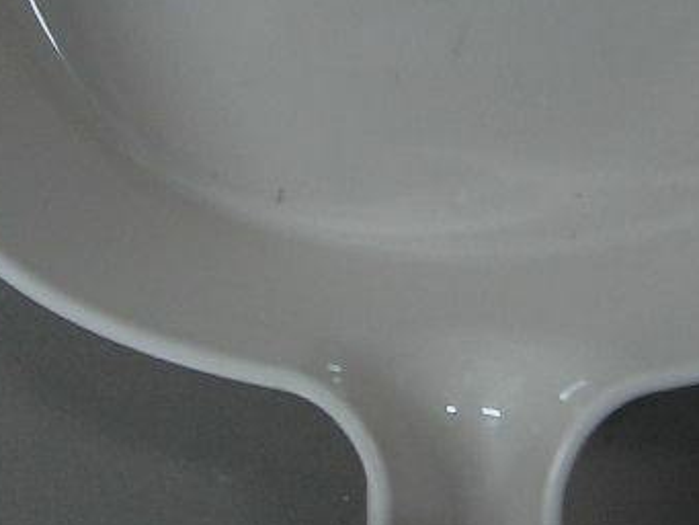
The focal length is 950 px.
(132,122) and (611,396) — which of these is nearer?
(611,396)

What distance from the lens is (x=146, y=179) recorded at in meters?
0.200

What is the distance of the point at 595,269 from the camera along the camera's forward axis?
0.581ft

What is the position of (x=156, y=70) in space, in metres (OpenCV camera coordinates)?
(-0.041, -0.041, 0.204)

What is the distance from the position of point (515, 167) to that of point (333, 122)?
3.9 centimetres

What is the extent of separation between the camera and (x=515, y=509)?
0.148 m

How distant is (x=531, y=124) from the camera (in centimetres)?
19.2

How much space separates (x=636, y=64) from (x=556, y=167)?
26mm

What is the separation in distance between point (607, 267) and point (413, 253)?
0.038 meters

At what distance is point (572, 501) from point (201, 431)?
0.087 metres

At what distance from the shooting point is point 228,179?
20.1 cm

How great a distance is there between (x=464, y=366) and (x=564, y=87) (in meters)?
0.066

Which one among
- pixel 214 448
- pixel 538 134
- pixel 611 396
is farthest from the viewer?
pixel 214 448

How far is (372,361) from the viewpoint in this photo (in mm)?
160

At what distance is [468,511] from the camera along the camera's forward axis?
0.148 meters

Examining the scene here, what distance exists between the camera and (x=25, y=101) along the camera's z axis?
19.5 centimetres

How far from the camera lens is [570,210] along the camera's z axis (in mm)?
189

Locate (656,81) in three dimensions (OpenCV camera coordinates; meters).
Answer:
(0.062, -0.037, 0.188)

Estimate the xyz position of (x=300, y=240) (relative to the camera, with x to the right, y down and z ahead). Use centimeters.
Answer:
(-1.0, -0.4, 19.3)

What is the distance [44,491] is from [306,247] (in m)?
0.098

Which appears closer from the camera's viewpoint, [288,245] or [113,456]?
[288,245]

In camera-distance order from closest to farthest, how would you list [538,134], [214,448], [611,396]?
[611,396]
[538,134]
[214,448]

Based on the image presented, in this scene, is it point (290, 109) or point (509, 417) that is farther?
point (290, 109)
